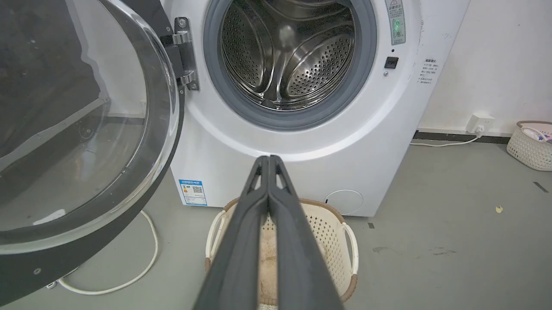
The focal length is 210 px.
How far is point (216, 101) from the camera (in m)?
0.484
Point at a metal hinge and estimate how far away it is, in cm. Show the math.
Position in the image: (183, 41)
Edges: (178, 17), (189, 89)
Apparent size = sqrt((189 - 178)**2 + (89 - 17)**2) = 73 px
Actual size ~ 13.9 cm
Depth = focal length * actual size / apparent size = 210 * 13.9 / 73 = 40.0 cm
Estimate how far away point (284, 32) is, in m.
0.725
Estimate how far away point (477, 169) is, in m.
0.897
